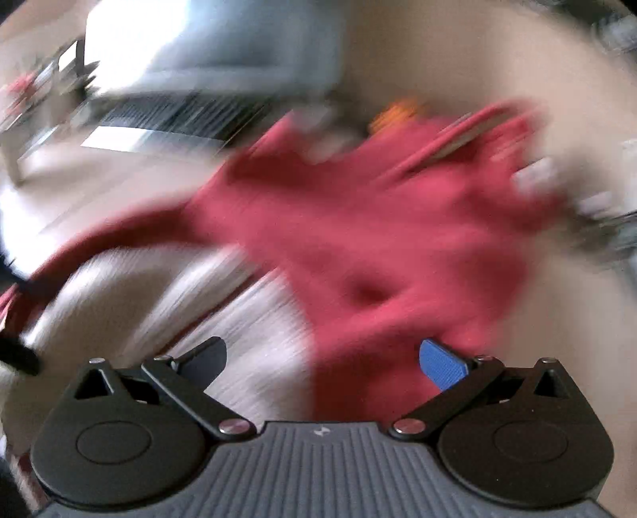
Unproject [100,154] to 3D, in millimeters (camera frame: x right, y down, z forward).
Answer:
(-356, -166, 359)

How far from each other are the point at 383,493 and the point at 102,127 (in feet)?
2.264

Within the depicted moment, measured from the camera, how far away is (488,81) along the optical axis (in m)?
0.331

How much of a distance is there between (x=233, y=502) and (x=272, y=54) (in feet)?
1.439

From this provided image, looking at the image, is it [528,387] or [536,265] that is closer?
[528,387]

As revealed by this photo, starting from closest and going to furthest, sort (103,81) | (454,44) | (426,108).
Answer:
1. (454,44)
2. (426,108)
3. (103,81)

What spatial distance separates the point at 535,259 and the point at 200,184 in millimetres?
372

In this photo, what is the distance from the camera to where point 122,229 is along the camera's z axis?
0.222m

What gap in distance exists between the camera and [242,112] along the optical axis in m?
0.420

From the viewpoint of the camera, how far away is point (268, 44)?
1.075 ft

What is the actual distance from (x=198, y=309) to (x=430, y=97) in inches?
16.54

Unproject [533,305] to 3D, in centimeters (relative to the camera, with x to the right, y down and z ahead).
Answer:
(18.4, 4.1, 21.7)

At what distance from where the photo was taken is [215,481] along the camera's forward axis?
0.037 meters

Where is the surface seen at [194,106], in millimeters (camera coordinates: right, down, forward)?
(-210, -244, 407)

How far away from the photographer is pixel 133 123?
42.7 cm

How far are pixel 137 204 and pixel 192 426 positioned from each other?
0.288 m

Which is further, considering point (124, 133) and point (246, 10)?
point (124, 133)

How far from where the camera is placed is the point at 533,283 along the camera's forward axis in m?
0.239

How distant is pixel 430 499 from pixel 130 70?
2.386ft

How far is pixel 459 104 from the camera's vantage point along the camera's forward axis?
37.4 cm

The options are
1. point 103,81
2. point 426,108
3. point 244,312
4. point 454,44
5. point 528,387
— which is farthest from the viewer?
point 103,81

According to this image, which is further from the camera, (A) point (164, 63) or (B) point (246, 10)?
(A) point (164, 63)

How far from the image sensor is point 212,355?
108mm
